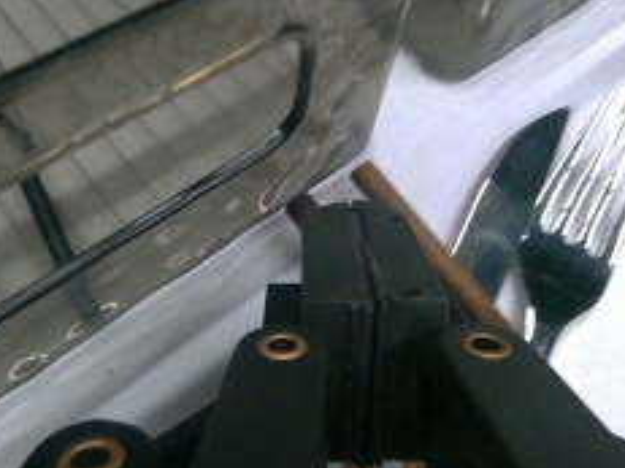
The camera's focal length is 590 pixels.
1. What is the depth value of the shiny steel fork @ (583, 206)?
162 mm
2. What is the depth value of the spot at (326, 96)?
123 mm
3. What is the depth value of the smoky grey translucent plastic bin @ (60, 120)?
75 mm
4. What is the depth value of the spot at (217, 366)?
133 mm
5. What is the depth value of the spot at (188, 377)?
131 mm
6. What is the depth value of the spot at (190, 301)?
139 mm
